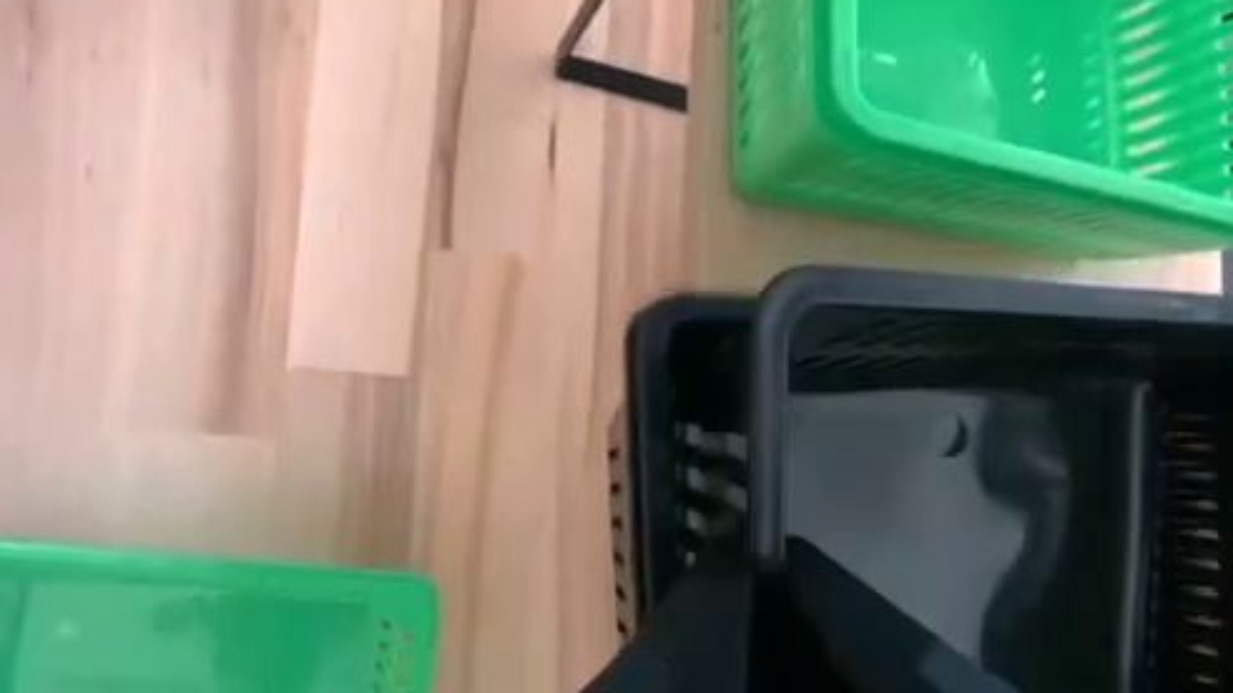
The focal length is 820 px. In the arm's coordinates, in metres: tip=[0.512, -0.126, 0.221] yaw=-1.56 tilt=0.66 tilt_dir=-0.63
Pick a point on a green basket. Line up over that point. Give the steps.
Green basket: pixel (1060, 111)
Where the gripper would land: (479, 553)
Gap right in the image ≈ 0.132 m
Gap up in the image ≈ 0.128 m
Image right, in the arm's axes = (cos(yaw), sin(yaw)) = (cos(-1.56), sin(-1.56)) = (0.011, -1.000)
Image up, in the arm's axes = (-sin(yaw), cos(yaw)) = (1.000, 0.011)
Move = gap right × image right + gap up × image up = 0.132 × (0.011, -1.000) + 0.128 × (1.000, 0.011) = (0.129, -0.131) m
Target = tip + move = (0.512, -0.126) + (0.129, -0.131) = (0.641, -0.257) m
Length of the move = √(0.129² + (-0.131)²) = 0.184 m
Lined up already (within 0.02 m)? 0.184 ≥ 0.02, so no
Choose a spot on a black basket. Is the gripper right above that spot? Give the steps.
Black basket: pixel (1216, 420)
Where the gripper would land: (479, 553)
Gap right in the image ≈ 0.132 m
Gap up in the image ≈ 0.032 m
Image right, in the arm's axes = (cos(yaw), sin(yaw)) = (cos(-1.56), sin(-1.56)) = (0.011, -1.000)
Image up, in the arm's axes = (-sin(yaw), cos(yaw)) = (1.000, 0.011)
Move = gap right × image right + gap up × image up = 0.132 × (0.011, -1.000) + 0.032 × (1.000, 0.011) = (0.033, -0.132) m
Target = tip + move = (0.512, -0.126) + (0.033, -0.132) = (0.545, -0.258) m
Length of the move = √(0.033² + (-0.132)²) = 0.136 m
Lined up (within 0.02 m)? 0.136 ≥ 0.02, so no
